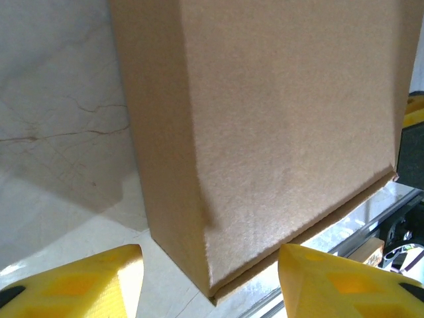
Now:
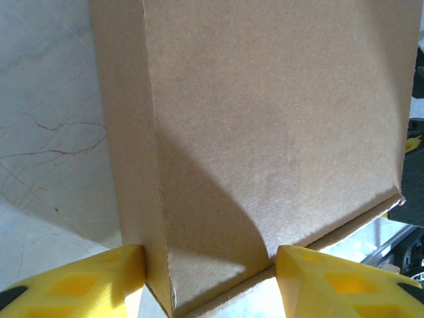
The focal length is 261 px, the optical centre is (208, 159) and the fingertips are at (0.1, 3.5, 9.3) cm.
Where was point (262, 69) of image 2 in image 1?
[282, 76]
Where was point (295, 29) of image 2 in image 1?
[312, 34]
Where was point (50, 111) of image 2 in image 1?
[89, 94]
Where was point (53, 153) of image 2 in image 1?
[92, 133]
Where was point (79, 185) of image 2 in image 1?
[113, 163]
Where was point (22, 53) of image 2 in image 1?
[65, 40]
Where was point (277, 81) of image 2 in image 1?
[294, 86]
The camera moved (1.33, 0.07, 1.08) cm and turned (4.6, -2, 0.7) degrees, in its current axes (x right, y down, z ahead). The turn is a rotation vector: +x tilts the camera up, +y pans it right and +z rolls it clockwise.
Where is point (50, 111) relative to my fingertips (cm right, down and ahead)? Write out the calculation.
In image 1: (89, 94)
Lens distortion: small
Without the rotation = (89, 94) rotated by (-4.6, 2, -0.7) degrees = (101, 118)
Parallax in x = 101 - 50 = 51 px
Pixels from centre = 101 - 208 = -107 px
Depth = (focal length · move right - pixels from centre · move ahead) / parallax = (261 · 1.33 - (-107) · 1.08) / 51 = (347.13 - (-115.56)) / 51 = 462.69 / 51 = 9.1 cm
Right of the camera = (x - centre x) · depth / focal length = (50 - 208) · 9.1 / 261 = -5.5 cm
Down from the camera = (y - centre y) · depth / focal length = (111 - 159) · 9.1 / 261 = -1.7 cm
From the fingertips = (right, down, depth) - fingertips = (-5.5, -1.7, 9.1) - (0.1, 3.5, 9.3) = (-5.6, -5.2, -0.2) cm
Would closing now pinch that exact spot? no
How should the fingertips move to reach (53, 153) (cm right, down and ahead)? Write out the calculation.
In image 1: (92, 133)
Lens distortion: small
Without the rotation = (92, 133) rotated by (-4.6, 2, -0.7) degrees = (103, 156)
Parallax in x = 103 - 53 = 50 px
Pixels from centre = 103 - 208 = -105 px
Depth = (focal length · move right - pixels from centre · move ahead) / parallax = (261 · 1.33 - (-105) · 1.08) / 50 = (347.13 - (-113.4)) / 50 = 460.53 / 50 = 9.2 cm
Right of the camera = (x - centre x) · depth / focal length = (53 - 208) · 9.2 / 261 = -5.5 cm
Down from the camera = (y - centre y) · depth / focal length = (153 - 159) · 9.2 / 261 = -0.2 cm
From the fingertips = (right, down, depth) - fingertips = (-5.5, -0.2, 9.2) - (0.1, 3.5, 9.3) = (-5.6, -3.7, -0.1) cm
Would closing now pinch that exact spot? no
